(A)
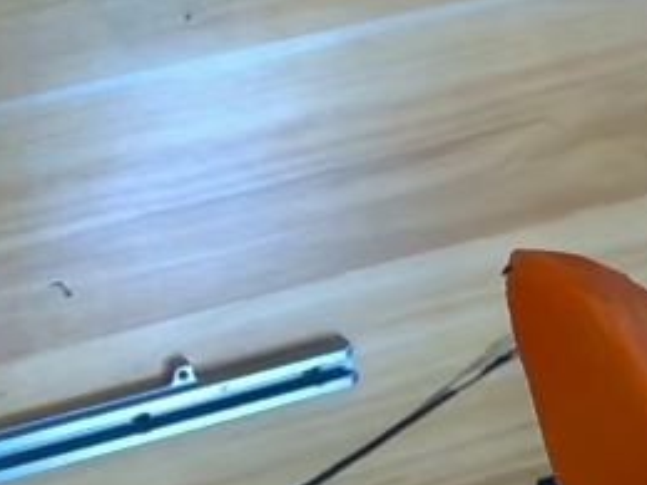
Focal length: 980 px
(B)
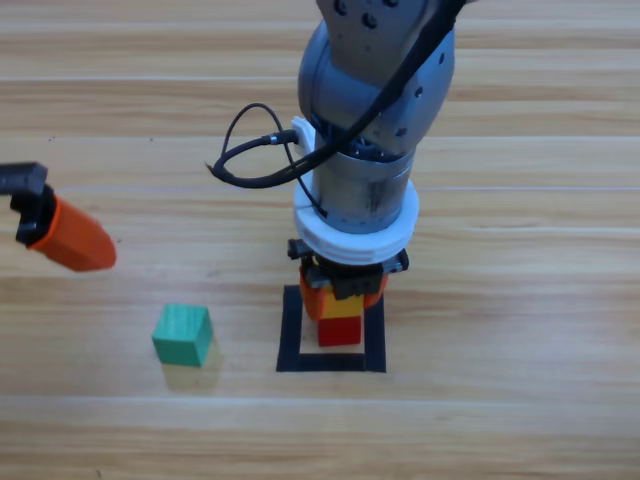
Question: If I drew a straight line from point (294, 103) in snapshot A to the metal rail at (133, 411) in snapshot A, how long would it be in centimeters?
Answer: 12.8 centimeters.

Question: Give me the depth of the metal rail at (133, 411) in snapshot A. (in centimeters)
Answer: 35.3 centimeters.

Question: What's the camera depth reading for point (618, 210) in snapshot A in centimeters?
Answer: 41.9 centimeters.

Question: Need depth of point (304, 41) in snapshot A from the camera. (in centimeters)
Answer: 36.1 centimeters.

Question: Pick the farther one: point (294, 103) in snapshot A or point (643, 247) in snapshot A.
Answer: Point (643, 247) in snapshot A.

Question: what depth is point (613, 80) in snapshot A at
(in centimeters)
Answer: 40.7 centimeters.

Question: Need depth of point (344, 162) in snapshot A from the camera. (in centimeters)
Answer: 37.5 centimeters.

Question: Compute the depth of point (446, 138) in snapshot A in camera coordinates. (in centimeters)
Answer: 38.7 centimeters.

